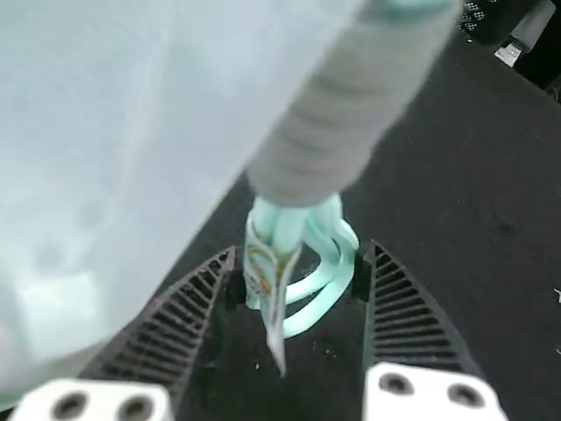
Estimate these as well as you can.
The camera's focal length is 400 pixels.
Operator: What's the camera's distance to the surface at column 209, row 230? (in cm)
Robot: 21.9 cm
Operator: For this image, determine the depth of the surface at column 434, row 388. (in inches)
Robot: 2.9 in
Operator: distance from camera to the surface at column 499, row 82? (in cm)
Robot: 33.0 cm
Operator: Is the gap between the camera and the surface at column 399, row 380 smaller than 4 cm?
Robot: no
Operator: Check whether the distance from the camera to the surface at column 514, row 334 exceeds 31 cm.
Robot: no
